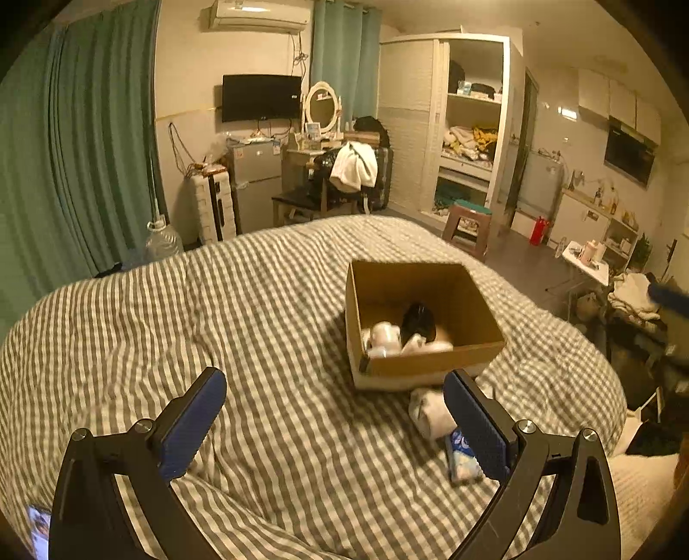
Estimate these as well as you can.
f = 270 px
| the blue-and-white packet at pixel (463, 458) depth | 26.7 centimetres |
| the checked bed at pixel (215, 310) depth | 44.5 centimetres |
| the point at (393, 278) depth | 45.6 centimetres |
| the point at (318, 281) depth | 53.2 centimetres |
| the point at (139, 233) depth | 177.2 centimetres |
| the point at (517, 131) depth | 177.7 centimetres |
